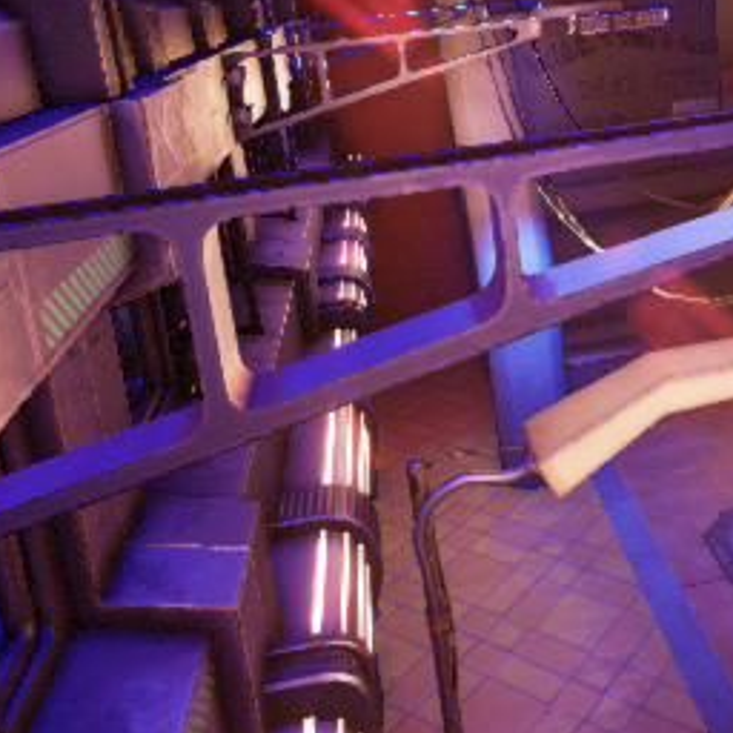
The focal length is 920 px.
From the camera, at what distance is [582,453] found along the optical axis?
4233mm

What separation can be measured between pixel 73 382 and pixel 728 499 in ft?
38.7

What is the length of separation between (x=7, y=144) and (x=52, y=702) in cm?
233

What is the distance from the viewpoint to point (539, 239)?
1393 cm

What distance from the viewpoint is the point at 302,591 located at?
582 centimetres

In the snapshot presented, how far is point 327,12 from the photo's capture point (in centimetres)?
1780

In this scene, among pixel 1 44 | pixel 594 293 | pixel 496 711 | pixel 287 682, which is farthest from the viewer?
pixel 496 711

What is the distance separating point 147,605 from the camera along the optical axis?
4477mm

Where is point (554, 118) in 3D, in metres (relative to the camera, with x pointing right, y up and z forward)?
(3.57, 4.70, 16.65)

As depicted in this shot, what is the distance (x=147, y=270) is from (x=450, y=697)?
256cm

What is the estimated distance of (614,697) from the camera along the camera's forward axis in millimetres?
11084

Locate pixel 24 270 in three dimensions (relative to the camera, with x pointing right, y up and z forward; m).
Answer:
(-0.94, 0.30, 2.75)

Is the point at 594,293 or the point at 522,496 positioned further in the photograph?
the point at 522,496

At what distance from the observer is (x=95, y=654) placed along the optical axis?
14.4ft

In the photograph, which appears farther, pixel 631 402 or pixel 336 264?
pixel 336 264

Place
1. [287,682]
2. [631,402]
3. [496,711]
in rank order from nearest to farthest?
[631,402] → [287,682] → [496,711]

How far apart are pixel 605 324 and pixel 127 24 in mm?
13184

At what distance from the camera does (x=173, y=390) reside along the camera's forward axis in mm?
6440

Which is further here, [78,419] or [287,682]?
[287,682]

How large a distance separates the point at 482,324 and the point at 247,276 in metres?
5.93

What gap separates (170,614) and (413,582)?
951cm

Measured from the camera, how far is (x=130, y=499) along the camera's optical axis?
497 cm

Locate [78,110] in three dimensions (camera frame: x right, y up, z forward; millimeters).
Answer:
(-1048, 964, 3460)
